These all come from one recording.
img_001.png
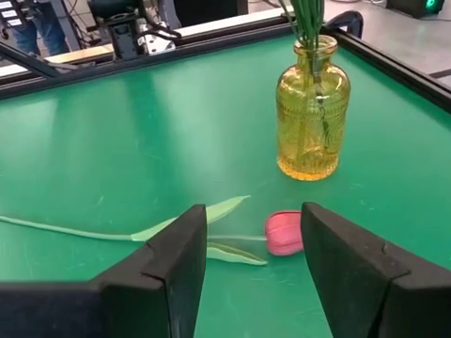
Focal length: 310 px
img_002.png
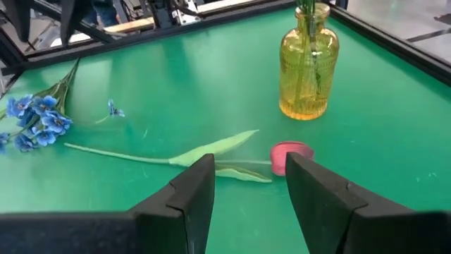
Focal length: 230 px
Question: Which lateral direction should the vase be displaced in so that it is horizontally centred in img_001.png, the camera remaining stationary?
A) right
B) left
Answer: B

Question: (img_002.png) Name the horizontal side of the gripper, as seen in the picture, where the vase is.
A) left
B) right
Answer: B

